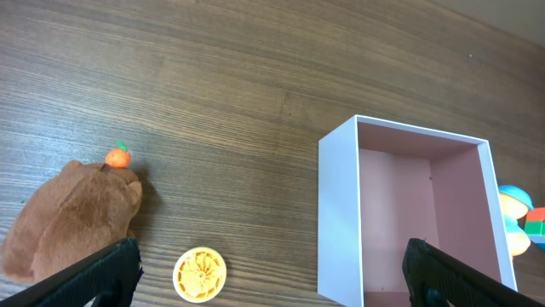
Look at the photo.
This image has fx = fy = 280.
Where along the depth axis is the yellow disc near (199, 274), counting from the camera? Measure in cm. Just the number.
27.0
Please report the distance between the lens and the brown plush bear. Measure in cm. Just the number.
20.8
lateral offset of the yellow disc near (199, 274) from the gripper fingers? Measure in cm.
7.2 to the left
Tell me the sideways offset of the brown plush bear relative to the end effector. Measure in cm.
14.7 to the left
